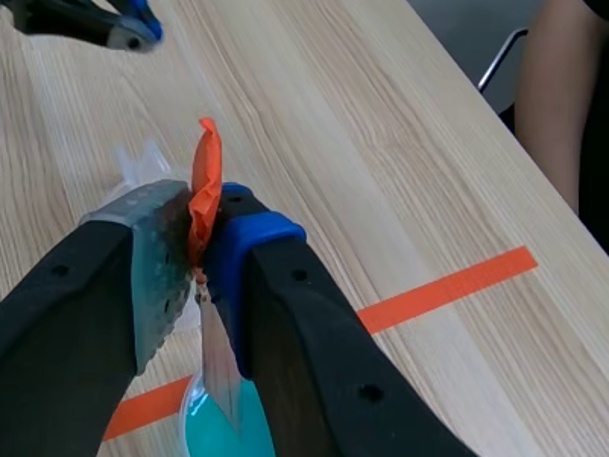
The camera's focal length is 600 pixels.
What's the depth of the surface at [234, 178] in this frame? Roughly is fine.
roughly 50cm

For this image, determine the depth of the surface at [506, 178]. Roughly is fine.
roughly 55cm

What depth would a depth sensor at the camera report for the surface at [193, 143]? Roughly is fine.
roughly 51cm

From the camera's point of view, is the surface at [140, 82] or the surface at [315, 328] farther away?
the surface at [140, 82]

